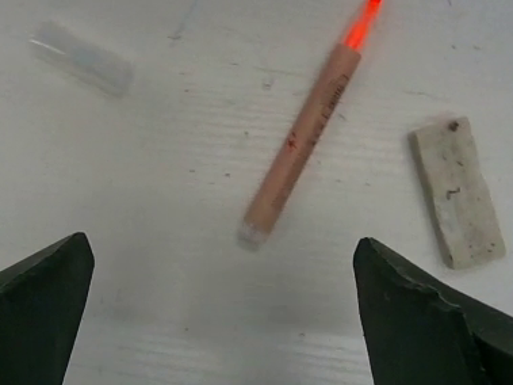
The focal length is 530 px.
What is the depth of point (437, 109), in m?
0.205
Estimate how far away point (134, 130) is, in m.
0.207
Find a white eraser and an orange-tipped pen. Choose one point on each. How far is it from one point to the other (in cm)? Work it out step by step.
White eraser: pixel (459, 191), depth ~ 19.3 cm
Orange-tipped pen: pixel (310, 138), depth ~ 19.7 cm
Difference across the image ~ 5.8 cm
Depth difference = 19.7 - 19.3 = 0.4 cm
Straight-line distance = sqrt(difference across the image**2 + depth difference**2) = sqrt(5.8**2 + 0.4**2) = 5.8 cm
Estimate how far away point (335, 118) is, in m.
0.205
